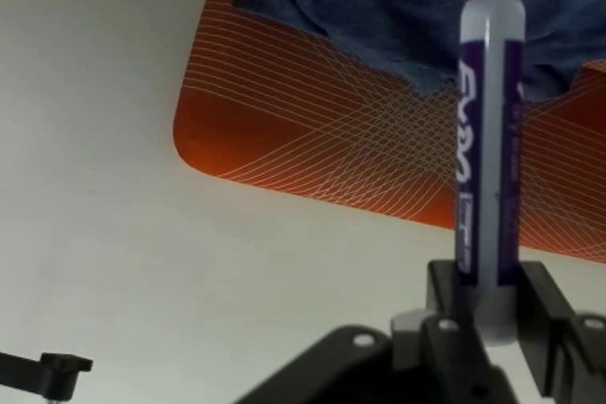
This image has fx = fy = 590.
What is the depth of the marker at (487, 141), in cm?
15.7
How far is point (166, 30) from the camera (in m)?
1.11
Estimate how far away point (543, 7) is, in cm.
83.6
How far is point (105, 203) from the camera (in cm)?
111.2
